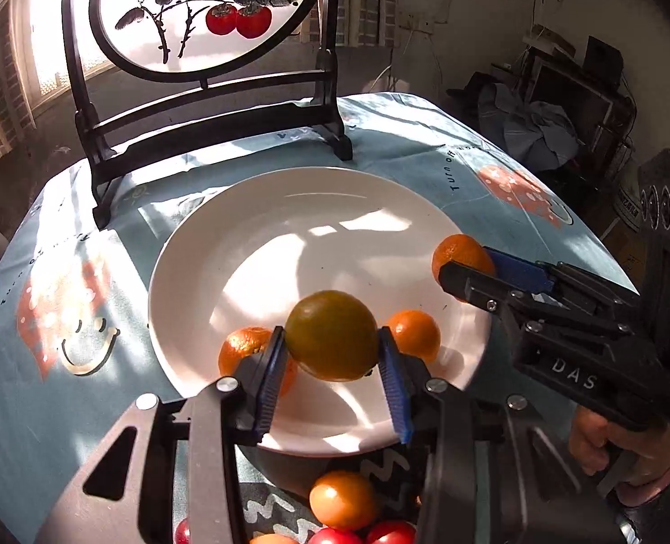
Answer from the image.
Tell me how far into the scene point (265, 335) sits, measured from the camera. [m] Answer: around 0.147 m
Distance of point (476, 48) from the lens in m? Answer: around 0.846 m
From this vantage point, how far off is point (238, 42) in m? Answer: around 0.230 m
